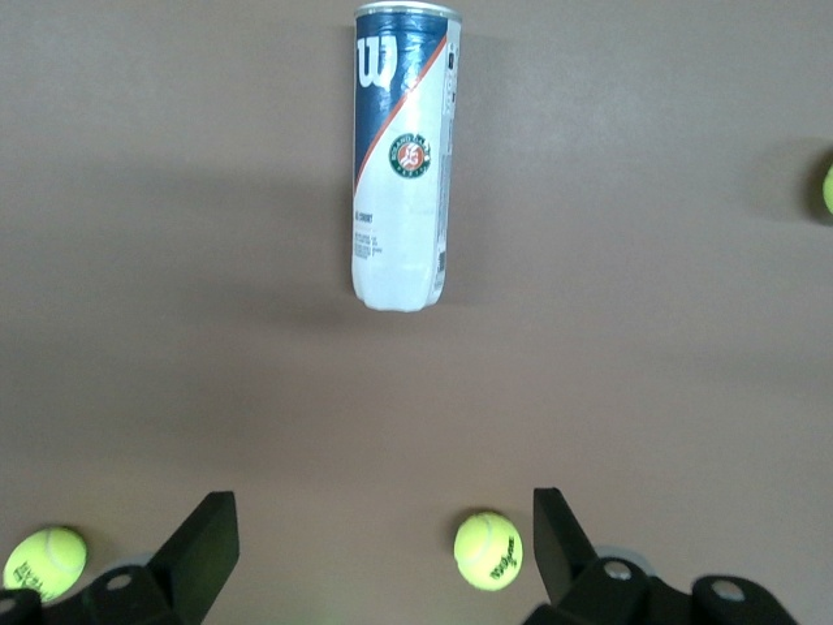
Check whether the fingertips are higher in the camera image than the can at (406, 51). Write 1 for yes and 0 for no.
0.

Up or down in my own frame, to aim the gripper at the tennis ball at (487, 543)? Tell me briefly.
You'd move down.

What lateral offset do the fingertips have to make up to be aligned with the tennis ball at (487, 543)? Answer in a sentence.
Measured left/right from the fingertips, the tennis ball at (487, 543) sits 7.9 centimeters to the right.

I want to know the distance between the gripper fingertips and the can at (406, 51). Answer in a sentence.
The distance from the fingertips to the can at (406, 51) is 28.3 centimeters.

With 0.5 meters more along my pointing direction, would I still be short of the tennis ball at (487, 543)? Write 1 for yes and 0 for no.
0

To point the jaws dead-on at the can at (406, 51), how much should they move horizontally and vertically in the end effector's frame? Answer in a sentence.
It's 0.4 centimeters to the right and 21.1 centimeters up in the gripper's frame.

